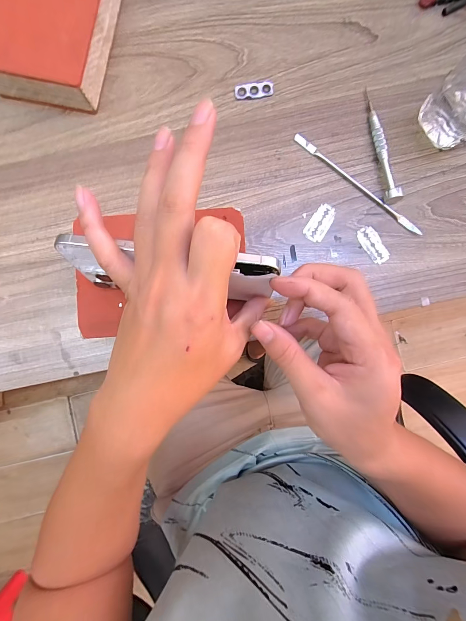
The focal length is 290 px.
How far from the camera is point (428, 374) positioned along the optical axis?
1.031m

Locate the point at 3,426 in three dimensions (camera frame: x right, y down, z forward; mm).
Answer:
(-822, 415, 1044)

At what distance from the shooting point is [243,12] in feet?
1.071

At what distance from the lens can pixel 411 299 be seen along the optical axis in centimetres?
31.1

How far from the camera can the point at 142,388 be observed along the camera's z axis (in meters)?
0.185

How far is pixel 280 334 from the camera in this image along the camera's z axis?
216mm

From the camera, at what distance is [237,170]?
12.54 inches

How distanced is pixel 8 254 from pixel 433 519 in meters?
0.512

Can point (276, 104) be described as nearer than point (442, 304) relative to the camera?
Yes

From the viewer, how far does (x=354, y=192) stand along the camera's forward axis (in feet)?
1.038

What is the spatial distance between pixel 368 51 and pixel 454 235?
0.740 ft

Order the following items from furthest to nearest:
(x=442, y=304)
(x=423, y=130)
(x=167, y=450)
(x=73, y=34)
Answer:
(x=442, y=304), (x=167, y=450), (x=423, y=130), (x=73, y=34)

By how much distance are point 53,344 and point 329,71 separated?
0.425 meters

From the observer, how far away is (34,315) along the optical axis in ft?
1.026

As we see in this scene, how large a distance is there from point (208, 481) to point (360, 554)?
200mm

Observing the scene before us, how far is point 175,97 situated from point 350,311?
0.994ft

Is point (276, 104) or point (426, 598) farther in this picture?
point (276, 104)

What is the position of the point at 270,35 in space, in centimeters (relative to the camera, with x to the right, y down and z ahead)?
(4.2, -30.7, 32.5)

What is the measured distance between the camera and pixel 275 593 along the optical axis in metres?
0.218

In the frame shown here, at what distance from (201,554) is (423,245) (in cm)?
37.6

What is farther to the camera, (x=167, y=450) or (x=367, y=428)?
(x=167, y=450)

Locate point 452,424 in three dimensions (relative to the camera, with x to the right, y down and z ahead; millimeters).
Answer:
(309, 160, 410)

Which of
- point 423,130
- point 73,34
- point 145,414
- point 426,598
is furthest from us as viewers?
point 423,130
